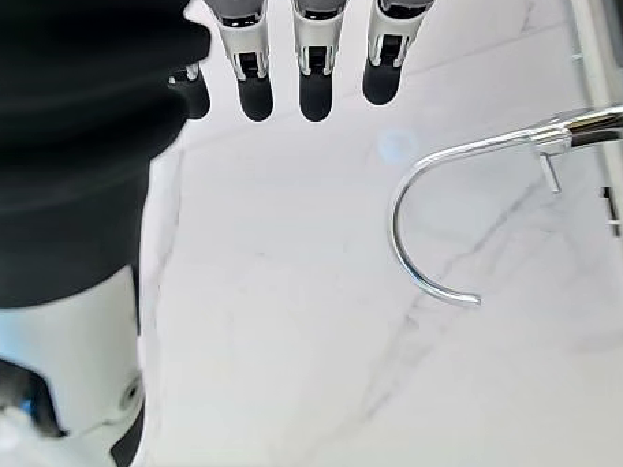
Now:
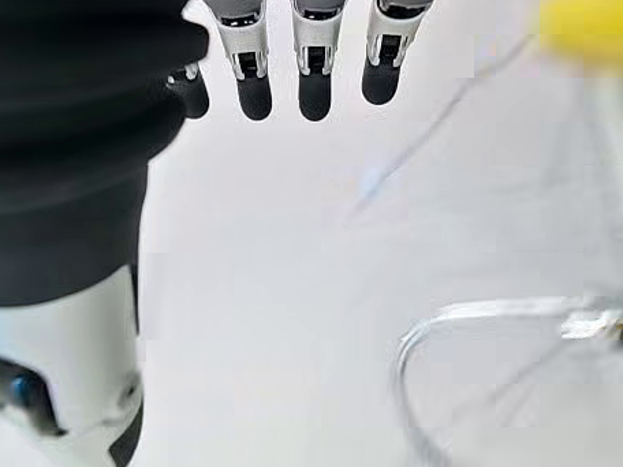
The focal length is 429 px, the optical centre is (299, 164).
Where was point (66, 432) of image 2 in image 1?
on the gripper
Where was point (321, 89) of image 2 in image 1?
on the gripper
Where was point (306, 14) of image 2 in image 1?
on the gripper
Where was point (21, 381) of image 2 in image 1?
on the gripper
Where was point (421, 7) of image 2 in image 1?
on the gripper
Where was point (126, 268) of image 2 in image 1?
on the gripper
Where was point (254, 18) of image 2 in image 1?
on the gripper
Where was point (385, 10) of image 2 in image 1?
on the gripper
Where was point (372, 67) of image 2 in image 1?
on the gripper
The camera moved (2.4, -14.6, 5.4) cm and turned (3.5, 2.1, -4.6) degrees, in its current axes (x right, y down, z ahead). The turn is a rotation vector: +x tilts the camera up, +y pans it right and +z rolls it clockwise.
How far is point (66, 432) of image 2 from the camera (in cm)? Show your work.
Same point in image 1: it moves with the camera, so can't triangulate
Estimated depth ≈ 6.8 cm
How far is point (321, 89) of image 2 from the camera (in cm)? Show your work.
Same point in image 1: it moves with the camera, so can't triangulate
Estimated depth ≈ 17.8 cm
